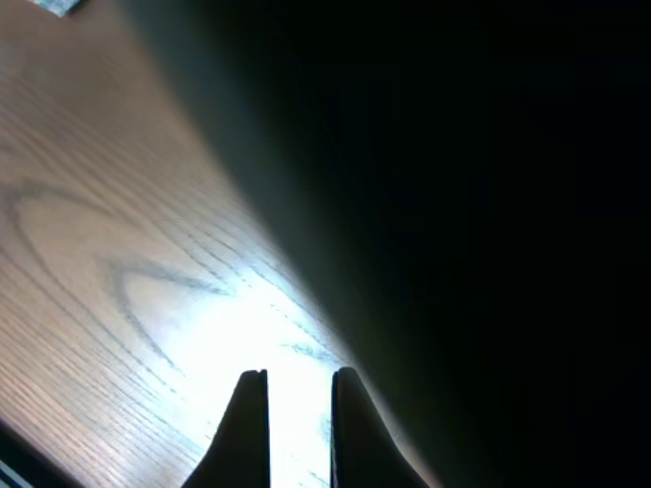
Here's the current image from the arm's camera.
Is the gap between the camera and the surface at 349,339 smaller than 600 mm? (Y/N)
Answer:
Y
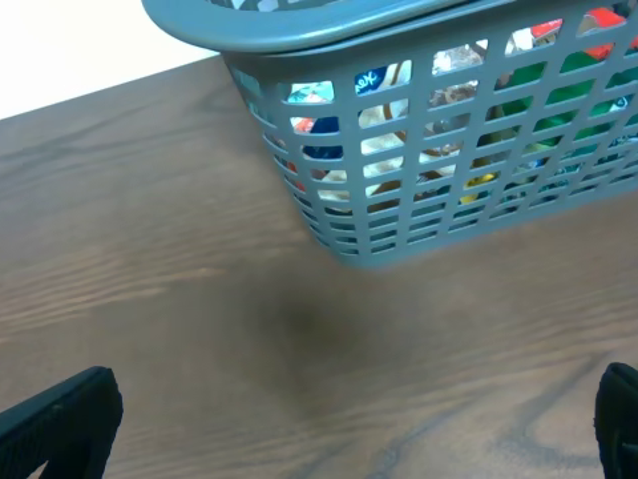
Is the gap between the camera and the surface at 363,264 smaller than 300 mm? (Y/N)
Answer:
N
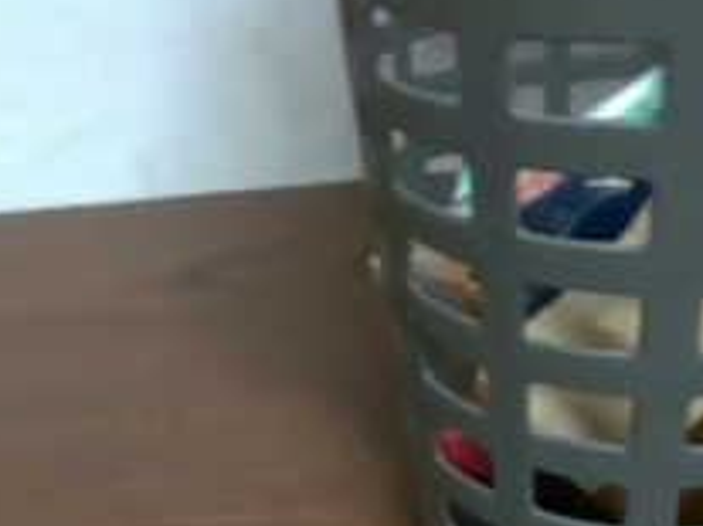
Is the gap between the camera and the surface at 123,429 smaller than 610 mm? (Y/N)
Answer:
Y
